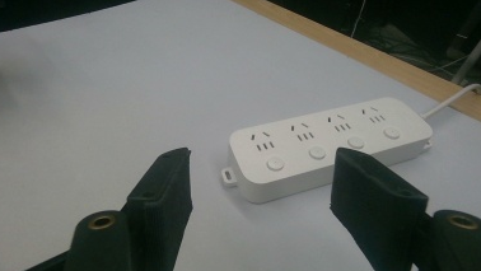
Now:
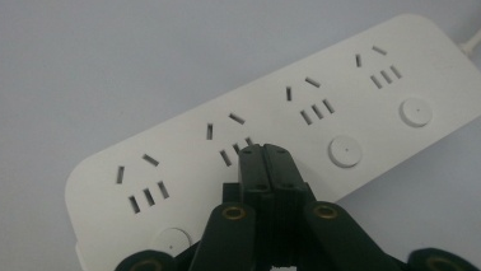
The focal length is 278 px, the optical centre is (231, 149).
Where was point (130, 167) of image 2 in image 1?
[257, 135]
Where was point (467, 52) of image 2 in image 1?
[423, 117]
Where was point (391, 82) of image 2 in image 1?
[379, 121]
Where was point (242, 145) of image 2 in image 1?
[307, 135]
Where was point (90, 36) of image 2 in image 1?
[227, 96]
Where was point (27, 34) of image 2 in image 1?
[197, 92]
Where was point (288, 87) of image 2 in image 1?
[329, 117]
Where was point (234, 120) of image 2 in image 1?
[303, 125]
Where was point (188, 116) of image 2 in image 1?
[283, 122]
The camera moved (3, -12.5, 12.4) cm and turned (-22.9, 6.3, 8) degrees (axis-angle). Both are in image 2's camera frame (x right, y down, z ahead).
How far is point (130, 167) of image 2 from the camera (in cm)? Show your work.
In image 1: (257, 135)
Lens distortion: small
With the camera's turn undone = (257, 135) rotated by (22.9, -6.3, -8) degrees = (216, 14)
Parallax in y = 14 - 167 = -153 px
Pixels from centre = 14 - 149 = -135 px
Depth = (focal length * move down - pixels from centre * move ahead) / parallax = (278 * (-12.5) - (-135) * 12.4) / (-153) = (-3475 - (-1674)) / (-153) = -1801 / (-153) = 11.8 cm
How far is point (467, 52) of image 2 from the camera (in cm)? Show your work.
In image 1: (423, 117)
Lens distortion: small
With the camera's turn undone = (423, 117) rotated by (22.9, -6.3, -8) degrees = (391, -29)
Parallax in y = -29 - 52 = -81 px
Pixels from centre = -29 - 149 = -178 px
Depth = (focal length * move down - pixels from centre * move ahead) / parallax = (278 * (-12.5) - (-178) * 12.4) / (-81) = (-3475 - (-2207.2)) / (-81) = -1267.8 / (-81) = 15.7 cm
